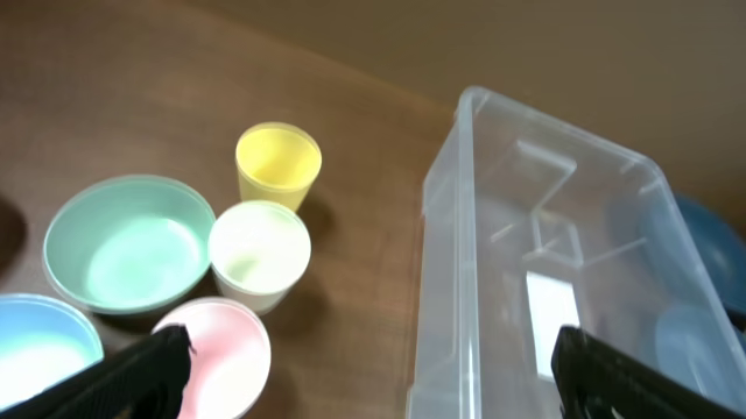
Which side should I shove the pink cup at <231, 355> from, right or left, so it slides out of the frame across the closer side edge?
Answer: right
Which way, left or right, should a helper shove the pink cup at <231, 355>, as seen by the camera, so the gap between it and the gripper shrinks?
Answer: right
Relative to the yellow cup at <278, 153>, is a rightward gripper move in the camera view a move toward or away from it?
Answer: away from
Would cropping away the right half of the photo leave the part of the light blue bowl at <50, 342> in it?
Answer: yes
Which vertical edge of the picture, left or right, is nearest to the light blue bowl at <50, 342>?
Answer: left
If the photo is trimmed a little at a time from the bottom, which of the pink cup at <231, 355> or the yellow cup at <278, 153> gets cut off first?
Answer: the pink cup
